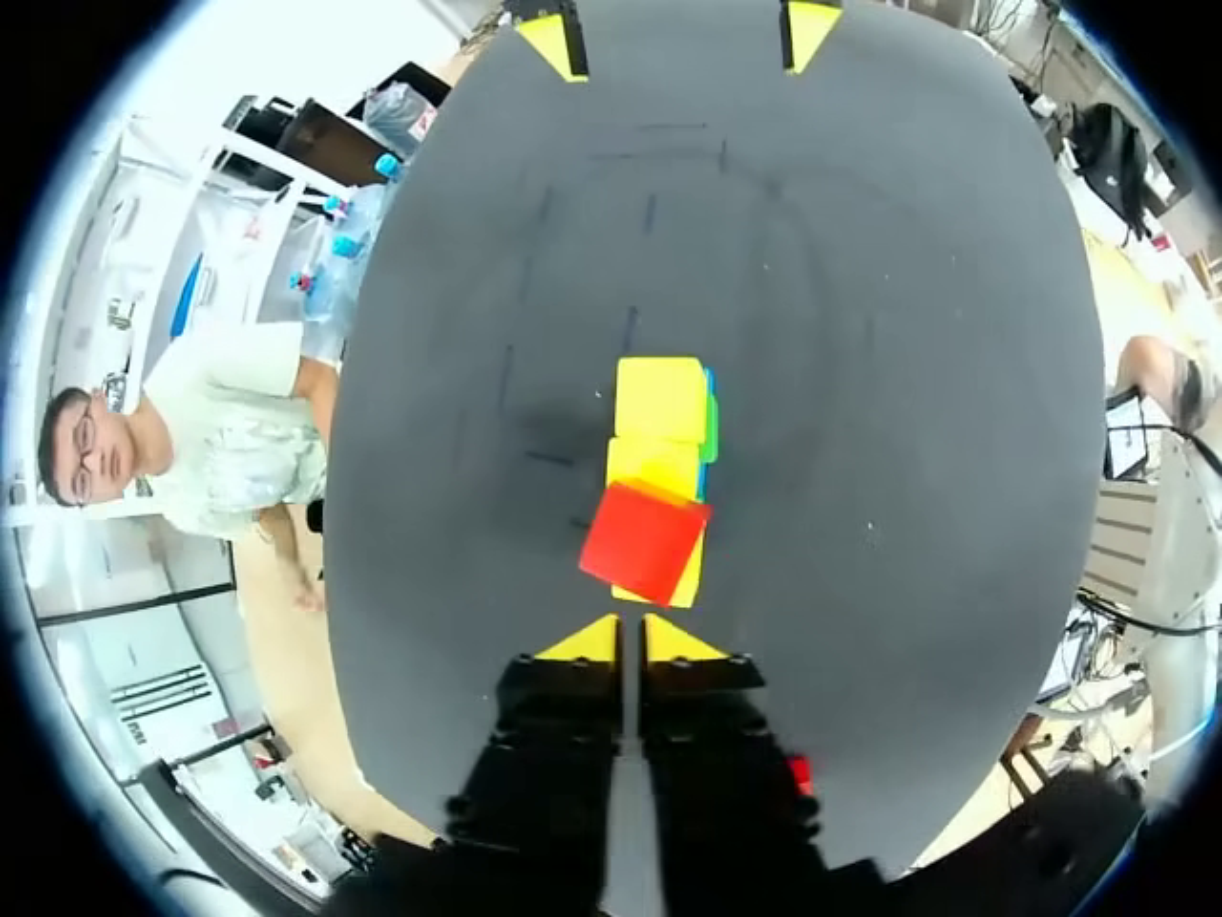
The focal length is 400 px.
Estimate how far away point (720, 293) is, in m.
0.223
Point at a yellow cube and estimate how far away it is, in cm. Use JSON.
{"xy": [659, 390], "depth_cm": 14.5}
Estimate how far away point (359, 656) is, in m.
0.319
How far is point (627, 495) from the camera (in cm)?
11.8
